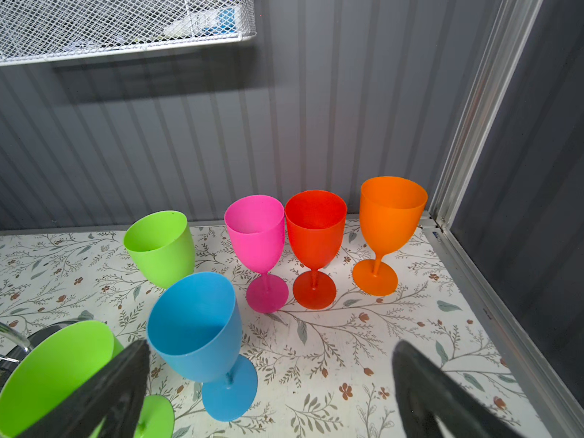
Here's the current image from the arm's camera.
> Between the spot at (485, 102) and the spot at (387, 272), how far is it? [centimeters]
Roughly 32.1 centimeters
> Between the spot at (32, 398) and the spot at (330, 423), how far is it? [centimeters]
Roughly 29.8 centimeters
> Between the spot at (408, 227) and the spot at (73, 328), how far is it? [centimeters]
Roughly 38.9 centimeters
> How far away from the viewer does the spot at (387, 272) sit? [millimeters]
Roughly 459 millimeters
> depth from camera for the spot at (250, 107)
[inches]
Roughly 18.3 inches
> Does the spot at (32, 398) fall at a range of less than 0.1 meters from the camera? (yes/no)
No
